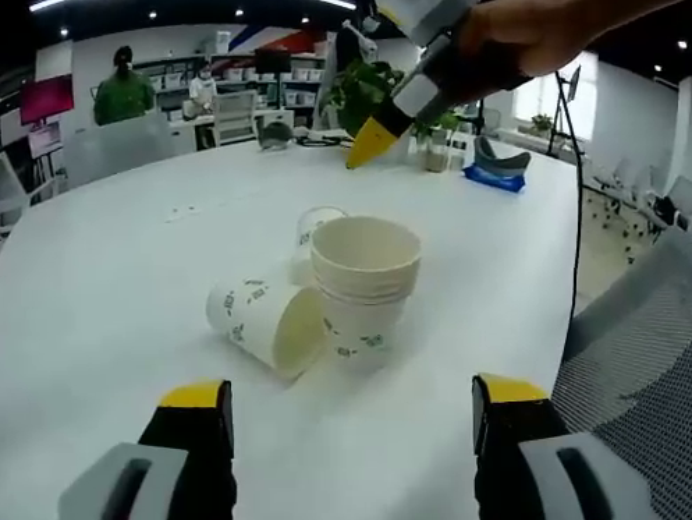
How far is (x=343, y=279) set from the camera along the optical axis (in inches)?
6.67

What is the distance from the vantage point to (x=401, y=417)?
0.635ft

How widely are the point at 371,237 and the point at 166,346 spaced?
0.213 metres

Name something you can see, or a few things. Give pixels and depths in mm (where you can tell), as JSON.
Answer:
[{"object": "potted plant", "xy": [364, 92], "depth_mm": 678}, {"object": "single cup", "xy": [265, 322], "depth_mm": 198}, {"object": "round white table", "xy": [105, 273], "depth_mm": 310}, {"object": "grey mesh chair", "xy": [678, 357]}]

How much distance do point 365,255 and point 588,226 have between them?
3.622 meters

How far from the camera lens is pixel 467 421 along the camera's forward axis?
18.6 cm

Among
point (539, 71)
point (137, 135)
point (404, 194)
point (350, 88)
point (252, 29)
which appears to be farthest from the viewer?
point (252, 29)

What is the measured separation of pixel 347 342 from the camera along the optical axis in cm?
20.4

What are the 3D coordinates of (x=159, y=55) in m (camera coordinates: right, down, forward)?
(-3.167, -3.369, 3.284)

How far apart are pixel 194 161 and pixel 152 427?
970 mm

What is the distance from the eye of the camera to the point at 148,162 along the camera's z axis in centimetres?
86.1

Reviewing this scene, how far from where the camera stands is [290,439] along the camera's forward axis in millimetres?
175

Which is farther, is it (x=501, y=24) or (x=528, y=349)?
(x=528, y=349)

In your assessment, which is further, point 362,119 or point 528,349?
point 362,119

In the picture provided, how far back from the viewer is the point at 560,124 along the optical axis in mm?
2212

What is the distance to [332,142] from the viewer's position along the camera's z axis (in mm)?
1041

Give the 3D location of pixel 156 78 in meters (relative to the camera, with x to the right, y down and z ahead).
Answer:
(-3.173, -2.943, 3.437)

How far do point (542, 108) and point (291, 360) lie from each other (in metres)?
5.583
